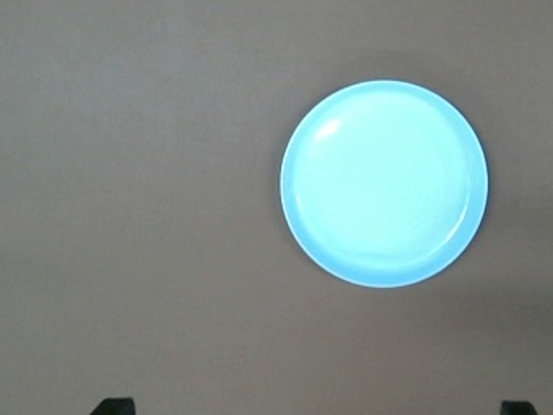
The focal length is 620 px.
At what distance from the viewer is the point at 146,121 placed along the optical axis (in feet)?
1.946

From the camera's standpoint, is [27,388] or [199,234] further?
[27,388]

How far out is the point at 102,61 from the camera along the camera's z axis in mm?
594

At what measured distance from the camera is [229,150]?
583 millimetres

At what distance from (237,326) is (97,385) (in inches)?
5.99

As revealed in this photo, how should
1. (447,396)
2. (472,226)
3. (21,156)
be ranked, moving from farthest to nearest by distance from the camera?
(21,156), (447,396), (472,226)

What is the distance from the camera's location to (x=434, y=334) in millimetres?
570

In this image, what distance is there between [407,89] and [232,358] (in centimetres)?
30.2

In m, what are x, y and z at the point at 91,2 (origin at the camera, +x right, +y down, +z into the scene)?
(-0.168, -0.189, 0.590)

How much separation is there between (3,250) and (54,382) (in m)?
0.138

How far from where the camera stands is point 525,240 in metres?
0.547

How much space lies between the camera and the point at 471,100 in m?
0.542

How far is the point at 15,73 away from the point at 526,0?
0.477m

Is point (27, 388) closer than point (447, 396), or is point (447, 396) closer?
point (447, 396)

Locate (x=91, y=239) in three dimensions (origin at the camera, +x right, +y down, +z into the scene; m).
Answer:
(-0.174, 0.030, 0.614)

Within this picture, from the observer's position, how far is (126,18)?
58.6 cm

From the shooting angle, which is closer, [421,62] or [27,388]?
[421,62]

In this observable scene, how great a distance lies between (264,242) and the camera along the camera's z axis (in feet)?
1.925

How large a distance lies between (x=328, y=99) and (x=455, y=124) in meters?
0.116

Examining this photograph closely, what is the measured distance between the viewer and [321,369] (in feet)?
1.938

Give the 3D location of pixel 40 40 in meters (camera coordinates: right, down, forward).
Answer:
(-0.217, -0.155, 0.601)

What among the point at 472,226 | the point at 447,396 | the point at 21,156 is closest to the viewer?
the point at 472,226

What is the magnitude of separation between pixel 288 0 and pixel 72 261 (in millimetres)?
320
